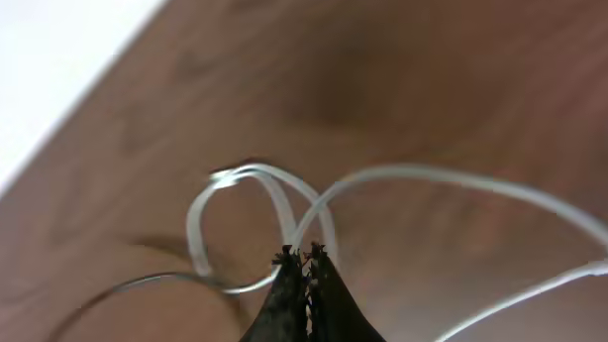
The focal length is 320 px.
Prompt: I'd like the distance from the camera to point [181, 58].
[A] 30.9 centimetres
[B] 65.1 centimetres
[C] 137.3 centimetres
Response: [A] 30.9 centimetres

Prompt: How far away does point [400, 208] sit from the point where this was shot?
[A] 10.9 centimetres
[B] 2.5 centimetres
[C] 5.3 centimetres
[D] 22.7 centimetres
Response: [D] 22.7 centimetres

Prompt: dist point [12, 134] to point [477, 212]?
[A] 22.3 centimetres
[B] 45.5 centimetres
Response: [B] 45.5 centimetres

